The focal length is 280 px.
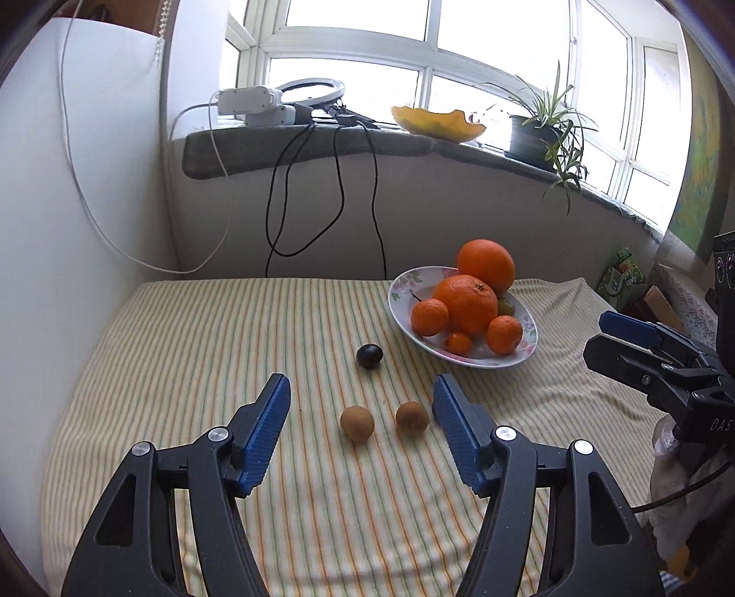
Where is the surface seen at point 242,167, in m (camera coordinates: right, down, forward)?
(-0.193, -0.222, 0.388)

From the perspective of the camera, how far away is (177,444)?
0.166 metres

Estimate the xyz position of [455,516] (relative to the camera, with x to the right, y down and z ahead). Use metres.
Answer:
(0.065, 0.147, 0.148)

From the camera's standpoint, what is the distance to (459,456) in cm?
7.8

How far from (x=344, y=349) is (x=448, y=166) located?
1.230 ft

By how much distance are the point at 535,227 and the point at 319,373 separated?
58.4 cm

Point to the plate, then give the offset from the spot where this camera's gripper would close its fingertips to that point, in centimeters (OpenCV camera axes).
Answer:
(399,294), offset (4.3, -4.7, 18.6)

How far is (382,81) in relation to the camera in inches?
36.27

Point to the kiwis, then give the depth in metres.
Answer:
(357, 423), 0.192 metres

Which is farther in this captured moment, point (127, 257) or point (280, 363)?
point (127, 257)

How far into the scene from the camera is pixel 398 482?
17.1 cm

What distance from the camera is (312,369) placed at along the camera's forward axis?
0.825 feet

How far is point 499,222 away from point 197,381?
586 mm

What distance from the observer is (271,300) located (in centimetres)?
32.4

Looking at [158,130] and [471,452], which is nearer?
[471,452]

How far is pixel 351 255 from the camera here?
0.518 m

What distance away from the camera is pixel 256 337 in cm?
27.4

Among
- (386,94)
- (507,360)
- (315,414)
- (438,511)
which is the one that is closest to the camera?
(438,511)

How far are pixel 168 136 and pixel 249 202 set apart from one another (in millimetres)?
204
